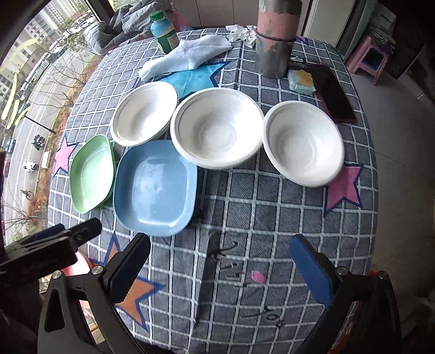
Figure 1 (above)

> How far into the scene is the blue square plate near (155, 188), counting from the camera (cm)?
approximately 25.5 centimeters
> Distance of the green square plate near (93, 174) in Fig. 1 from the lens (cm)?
approximately 27.2 centimeters
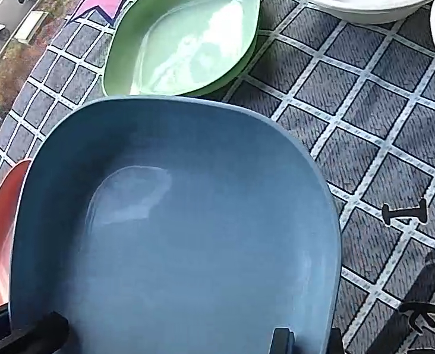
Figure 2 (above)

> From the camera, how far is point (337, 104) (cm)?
approximately 23.9 centimeters
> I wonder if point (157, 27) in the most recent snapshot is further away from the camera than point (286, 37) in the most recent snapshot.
yes
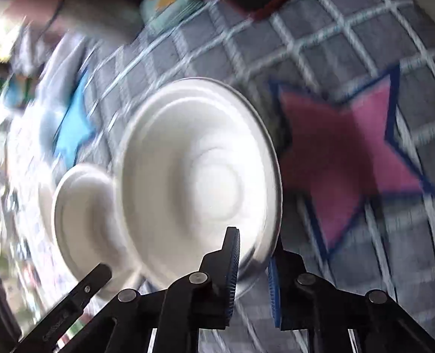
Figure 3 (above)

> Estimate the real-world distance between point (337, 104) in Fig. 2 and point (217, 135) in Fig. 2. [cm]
approximately 13.9 centimeters
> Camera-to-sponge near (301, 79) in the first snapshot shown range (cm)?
approximately 24.8 centimeters
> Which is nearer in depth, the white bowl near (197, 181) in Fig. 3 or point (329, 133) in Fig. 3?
point (329, 133) in Fig. 3
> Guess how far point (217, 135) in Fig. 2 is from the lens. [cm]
approximately 13.1 centimeters
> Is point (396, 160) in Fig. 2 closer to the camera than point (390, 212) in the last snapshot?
no
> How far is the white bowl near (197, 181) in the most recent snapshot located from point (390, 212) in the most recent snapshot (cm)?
approximately 14.3 centimeters
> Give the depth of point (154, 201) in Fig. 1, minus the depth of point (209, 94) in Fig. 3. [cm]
13.1 centimeters
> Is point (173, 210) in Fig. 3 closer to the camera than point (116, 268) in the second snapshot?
no
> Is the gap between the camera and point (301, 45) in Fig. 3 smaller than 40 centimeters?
yes
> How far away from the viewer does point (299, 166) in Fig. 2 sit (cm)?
approximately 11.3 centimeters
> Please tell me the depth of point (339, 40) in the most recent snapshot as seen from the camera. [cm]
approximately 13.6 centimeters
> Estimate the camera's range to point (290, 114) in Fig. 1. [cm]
approximately 22.2 centimeters
